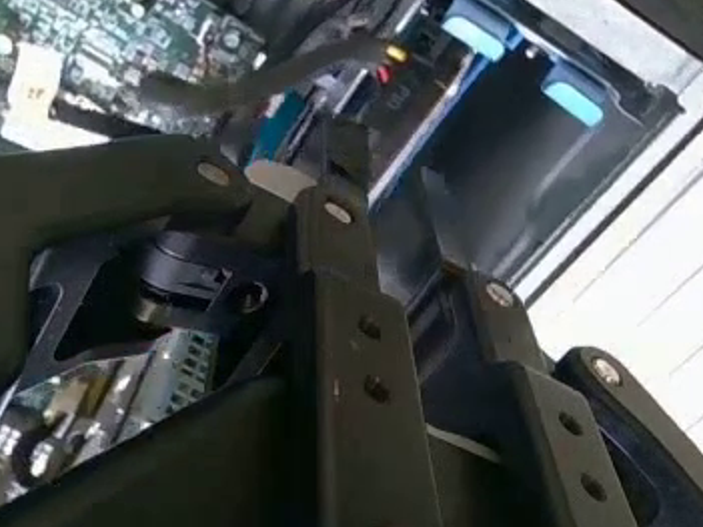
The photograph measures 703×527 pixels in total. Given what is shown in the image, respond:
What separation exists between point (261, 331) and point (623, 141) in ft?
0.470

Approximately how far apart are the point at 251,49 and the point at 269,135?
87 mm

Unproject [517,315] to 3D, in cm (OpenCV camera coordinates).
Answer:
(2.5, 0.8, 12.0)

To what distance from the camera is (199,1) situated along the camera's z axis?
329mm

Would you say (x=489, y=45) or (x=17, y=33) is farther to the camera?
(x=17, y=33)

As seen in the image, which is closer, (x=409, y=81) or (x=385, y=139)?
(x=409, y=81)

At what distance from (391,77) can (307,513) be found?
0.149 meters

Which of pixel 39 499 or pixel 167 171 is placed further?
pixel 167 171

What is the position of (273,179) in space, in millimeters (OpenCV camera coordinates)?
(-12, -13, 125)

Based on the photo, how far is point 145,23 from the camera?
0.337 metres

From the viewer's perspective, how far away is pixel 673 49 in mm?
181

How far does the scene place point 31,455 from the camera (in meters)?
0.445

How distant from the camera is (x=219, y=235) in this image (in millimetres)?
104

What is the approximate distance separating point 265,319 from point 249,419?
0.106 ft

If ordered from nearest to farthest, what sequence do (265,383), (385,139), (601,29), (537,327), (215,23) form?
(265,383)
(601,29)
(385,139)
(215,23)
(537,327)

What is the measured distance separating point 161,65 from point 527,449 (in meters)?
0.300

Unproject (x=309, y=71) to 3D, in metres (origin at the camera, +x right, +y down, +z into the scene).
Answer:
(-0.010, -0.046, 0.185)

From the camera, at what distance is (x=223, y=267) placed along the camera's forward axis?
106 millimetres

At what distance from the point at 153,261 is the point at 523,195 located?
0.581 feet

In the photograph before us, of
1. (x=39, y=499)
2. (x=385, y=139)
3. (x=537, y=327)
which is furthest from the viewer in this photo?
(x=537, y=327)

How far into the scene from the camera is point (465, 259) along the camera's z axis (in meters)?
0.129

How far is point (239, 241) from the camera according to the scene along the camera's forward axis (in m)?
0.107

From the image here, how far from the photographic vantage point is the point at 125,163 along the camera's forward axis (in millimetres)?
100
